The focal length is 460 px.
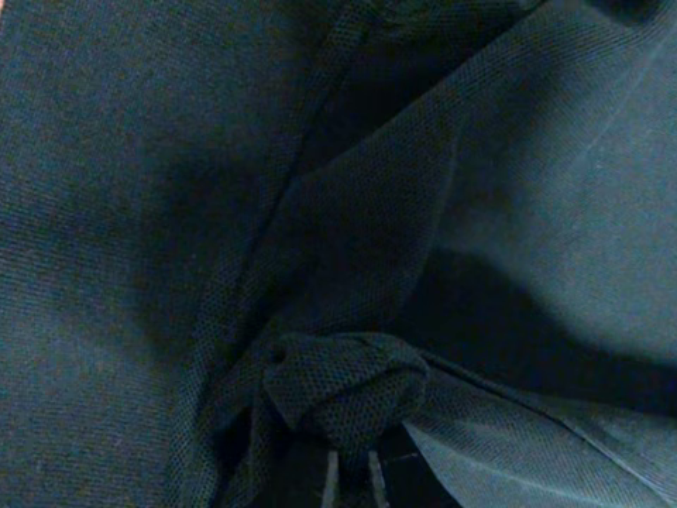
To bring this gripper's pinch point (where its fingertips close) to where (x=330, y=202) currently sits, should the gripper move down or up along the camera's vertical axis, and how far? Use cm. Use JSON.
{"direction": "up", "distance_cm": 4.7}

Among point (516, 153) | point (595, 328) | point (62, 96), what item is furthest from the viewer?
point (595, 328)

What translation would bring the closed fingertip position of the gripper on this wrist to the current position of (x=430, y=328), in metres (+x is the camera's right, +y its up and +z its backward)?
(0.024, 0.013, -0.036)

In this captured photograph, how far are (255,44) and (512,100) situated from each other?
0.068 meters

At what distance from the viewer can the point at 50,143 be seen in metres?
0.105

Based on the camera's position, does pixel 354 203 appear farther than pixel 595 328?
No

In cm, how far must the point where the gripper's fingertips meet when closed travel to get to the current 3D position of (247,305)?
4.0

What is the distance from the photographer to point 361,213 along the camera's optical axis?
0.117 meters

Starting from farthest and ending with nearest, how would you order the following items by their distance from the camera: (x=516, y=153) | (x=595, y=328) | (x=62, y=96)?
1. (x=595, y=328)
2. (x=516, y=153)
3. (x=62, y=96)

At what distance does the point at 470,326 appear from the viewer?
0.445 ft

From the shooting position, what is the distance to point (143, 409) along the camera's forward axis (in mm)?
118

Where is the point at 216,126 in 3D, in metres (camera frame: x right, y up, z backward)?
(-0.030, 0.031, -0.113)

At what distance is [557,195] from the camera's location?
13.2 cm

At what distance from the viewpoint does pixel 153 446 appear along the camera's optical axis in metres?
0.119

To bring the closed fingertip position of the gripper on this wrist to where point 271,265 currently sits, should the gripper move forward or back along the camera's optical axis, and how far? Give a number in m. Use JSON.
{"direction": "forward", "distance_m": 0.024}

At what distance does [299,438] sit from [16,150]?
0.090 meters

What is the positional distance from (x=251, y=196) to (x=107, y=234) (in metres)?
0.035

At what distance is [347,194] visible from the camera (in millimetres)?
117

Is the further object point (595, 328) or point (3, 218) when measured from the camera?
point (595, 328)

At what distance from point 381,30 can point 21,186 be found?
9.3cm

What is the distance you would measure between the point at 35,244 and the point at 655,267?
0.179 metres

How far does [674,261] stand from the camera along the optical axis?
147 mm

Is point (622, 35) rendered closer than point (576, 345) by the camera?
Yes

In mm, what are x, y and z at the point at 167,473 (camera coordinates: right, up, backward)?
(-45, -57, -120)

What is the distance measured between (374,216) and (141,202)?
0.057m

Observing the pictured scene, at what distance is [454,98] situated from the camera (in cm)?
11.4

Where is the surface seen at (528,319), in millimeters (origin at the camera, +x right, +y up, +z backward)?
(59, -20, -140)
